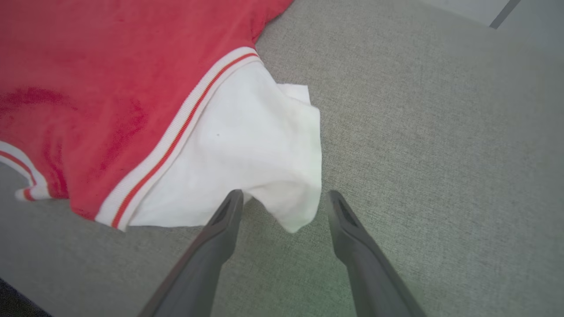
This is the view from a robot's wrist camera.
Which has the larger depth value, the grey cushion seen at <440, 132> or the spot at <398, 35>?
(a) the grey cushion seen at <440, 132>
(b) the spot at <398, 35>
b

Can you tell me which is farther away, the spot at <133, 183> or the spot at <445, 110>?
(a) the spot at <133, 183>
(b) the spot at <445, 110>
b

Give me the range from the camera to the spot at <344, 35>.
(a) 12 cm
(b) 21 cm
b

